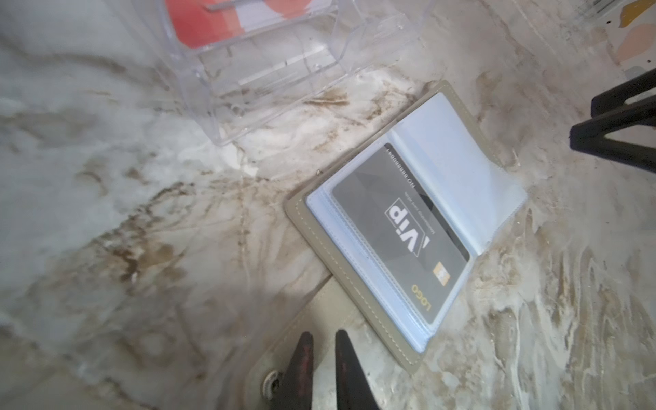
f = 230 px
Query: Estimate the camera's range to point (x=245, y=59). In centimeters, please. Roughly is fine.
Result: 13cm
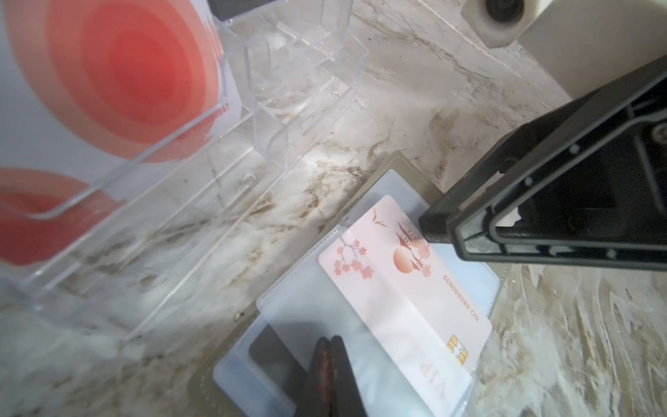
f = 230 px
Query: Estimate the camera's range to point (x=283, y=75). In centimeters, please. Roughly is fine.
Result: 17cm
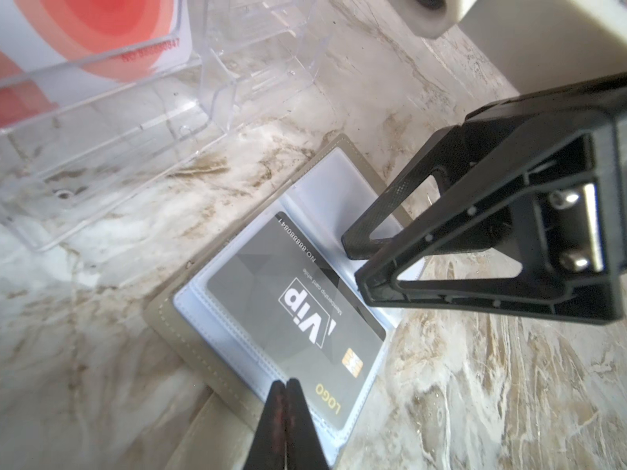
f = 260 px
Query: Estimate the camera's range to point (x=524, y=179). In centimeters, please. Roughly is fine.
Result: 9cm
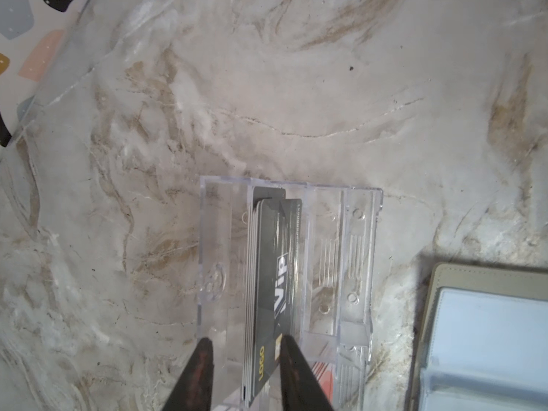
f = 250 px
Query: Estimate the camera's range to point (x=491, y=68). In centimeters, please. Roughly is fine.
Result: 19cm
